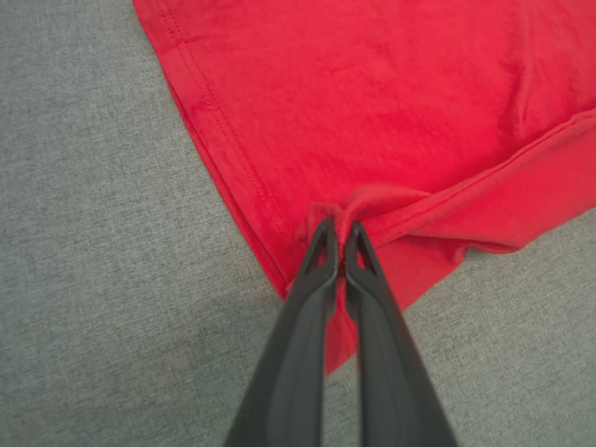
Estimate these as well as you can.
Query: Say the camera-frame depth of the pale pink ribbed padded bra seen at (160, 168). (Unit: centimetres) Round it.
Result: can't see any pale pink ribbed padded bra
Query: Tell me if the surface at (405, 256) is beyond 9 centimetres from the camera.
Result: yes
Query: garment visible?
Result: yes
